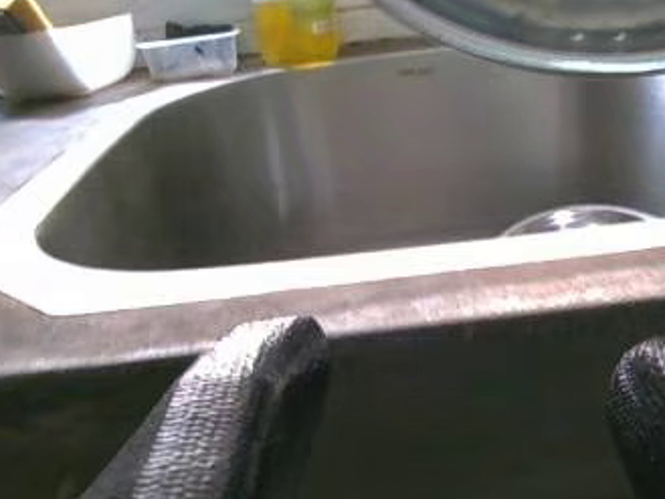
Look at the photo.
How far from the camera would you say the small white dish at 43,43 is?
Around 66.5 cm
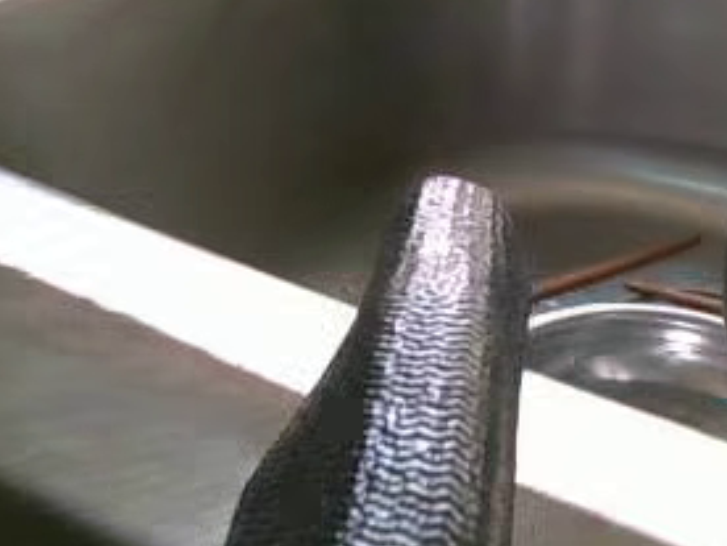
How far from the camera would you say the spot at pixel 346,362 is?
Around 7.4 cm
